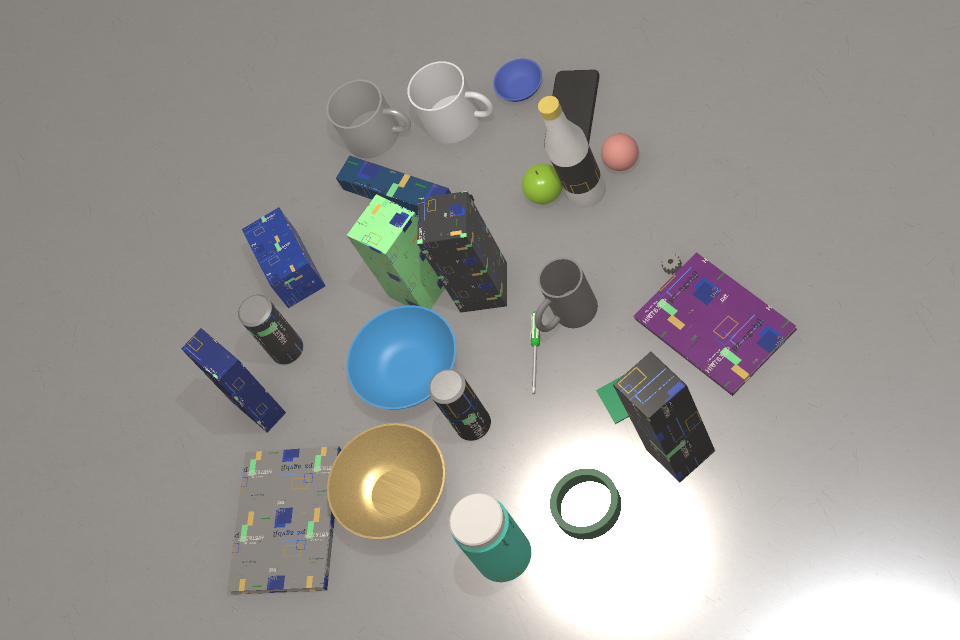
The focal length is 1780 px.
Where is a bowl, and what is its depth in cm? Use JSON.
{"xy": [386, 481], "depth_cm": 254.5}
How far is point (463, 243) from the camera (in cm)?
247.0
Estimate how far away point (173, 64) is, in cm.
304.9
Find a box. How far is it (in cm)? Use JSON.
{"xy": [665, 416], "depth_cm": 226.6}
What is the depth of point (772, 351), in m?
2.466
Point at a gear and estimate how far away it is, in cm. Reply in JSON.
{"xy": [671, 263], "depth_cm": 258.0}
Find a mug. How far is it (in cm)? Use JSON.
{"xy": [565, 295], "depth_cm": 249.8}
